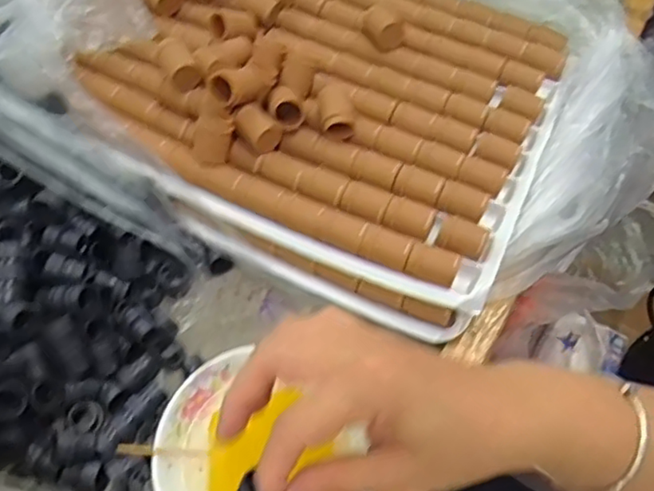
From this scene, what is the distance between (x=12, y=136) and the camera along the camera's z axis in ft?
1.34

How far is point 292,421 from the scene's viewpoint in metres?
0.26

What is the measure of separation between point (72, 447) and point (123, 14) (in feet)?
1.10

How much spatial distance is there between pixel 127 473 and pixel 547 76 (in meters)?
0.45

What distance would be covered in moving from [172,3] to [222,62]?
0.398ft

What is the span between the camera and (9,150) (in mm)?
411

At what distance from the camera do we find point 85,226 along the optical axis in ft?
1.42

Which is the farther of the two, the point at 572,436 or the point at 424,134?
the point at 424,134

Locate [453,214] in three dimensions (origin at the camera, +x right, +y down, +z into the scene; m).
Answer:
(0.092, -0.023, 0.451)

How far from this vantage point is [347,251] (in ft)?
1.44

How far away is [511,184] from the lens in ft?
1.56

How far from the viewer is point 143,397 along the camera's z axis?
407 millimetres

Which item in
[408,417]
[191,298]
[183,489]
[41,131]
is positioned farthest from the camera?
[191,298]

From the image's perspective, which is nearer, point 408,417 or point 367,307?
point 408,417

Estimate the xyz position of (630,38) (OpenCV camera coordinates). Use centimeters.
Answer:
(27.0, -18.4, 55.0)

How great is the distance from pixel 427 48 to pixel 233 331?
0.968 ft

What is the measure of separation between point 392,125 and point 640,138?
0.22 meters

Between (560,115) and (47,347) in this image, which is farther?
(560,115)

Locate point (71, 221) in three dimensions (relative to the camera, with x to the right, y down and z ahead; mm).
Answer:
(-177, -17, 429)

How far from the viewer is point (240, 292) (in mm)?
467

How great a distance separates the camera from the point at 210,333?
1.470 feet

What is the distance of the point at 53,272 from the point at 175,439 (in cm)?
13.5

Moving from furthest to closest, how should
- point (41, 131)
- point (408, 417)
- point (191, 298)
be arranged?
point (191, 298)
point (41, 131)
point (408, 417)
